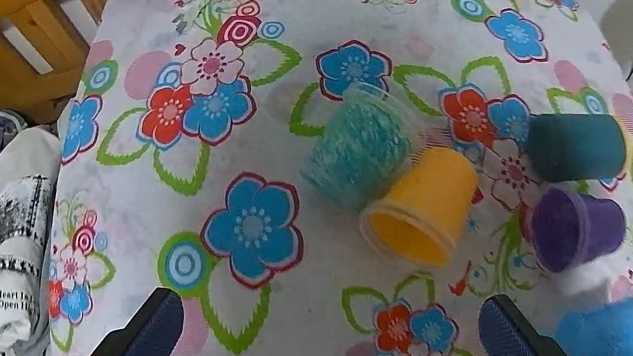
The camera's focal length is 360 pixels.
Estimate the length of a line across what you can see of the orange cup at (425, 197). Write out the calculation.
Real span ≈ 9.5 cm
Endpoints: (396, 255), (452, 148)
Span in pixels = √((452 − 396)² + (255 − 148)²) = 121 px
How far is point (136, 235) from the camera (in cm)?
29.1
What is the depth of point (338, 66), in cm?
35.0
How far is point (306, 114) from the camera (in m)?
0.33
